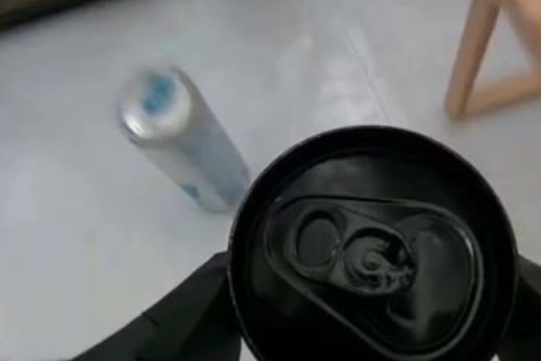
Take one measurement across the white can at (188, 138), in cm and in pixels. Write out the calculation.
Real size ≈ 4.7 cm
Endpoints: (160, 167), (213, 115)
Size in the image = √((213 − 160)² + (167 − 115)²) = 74 px
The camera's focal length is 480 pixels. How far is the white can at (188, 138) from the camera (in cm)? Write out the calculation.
Depth = focal length × real size / size in the image = 480 × 4.7 / 74 = 30.5 cm
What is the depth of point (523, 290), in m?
0.089
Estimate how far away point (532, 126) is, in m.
0.407
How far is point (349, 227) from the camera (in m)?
0.093
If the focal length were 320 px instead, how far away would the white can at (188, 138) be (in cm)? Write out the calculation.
Depth = focal length × real size / size in the image = 320 × 4.7 / 74 = 20.3 cm
